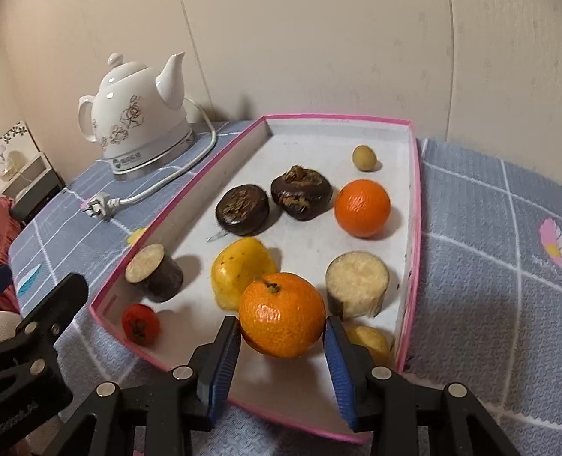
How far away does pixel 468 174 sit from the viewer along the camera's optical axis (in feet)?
0.717

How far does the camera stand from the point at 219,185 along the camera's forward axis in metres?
0.262

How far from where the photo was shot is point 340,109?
334mm

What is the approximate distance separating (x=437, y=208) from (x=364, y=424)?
184 mm

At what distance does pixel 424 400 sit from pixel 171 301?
0.163m

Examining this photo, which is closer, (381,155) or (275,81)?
(381,155)

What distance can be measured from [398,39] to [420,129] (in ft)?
0.395

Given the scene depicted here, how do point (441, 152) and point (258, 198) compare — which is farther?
point (441, 152)

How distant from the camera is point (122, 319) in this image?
135mm

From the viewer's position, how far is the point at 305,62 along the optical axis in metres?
0.307

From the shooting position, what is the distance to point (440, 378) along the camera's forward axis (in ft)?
0.332

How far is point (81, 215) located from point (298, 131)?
327 mm

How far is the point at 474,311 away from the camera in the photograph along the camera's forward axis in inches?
4.83

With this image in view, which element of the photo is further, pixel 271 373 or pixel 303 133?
pixel 303 133

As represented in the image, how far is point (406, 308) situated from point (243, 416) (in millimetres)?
98

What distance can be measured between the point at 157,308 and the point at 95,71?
0.718 metres

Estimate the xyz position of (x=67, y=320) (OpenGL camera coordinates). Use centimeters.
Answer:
(-11.4, -4.6, -10.0)

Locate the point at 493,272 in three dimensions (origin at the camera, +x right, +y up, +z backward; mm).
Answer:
(146, -27, -136)

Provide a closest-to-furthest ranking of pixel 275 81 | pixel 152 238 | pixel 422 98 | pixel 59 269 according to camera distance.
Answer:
1. pixel 152 238
2. pixel 59 269
3. pixel 422 98
4. pixel 275 81

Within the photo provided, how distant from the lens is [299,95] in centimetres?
34.9

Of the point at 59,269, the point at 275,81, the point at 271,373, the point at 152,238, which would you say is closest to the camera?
the point at 271,373

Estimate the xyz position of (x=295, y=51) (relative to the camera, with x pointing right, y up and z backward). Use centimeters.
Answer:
(1.9, 24.2, -30.1)

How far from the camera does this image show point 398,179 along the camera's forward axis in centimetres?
22.3
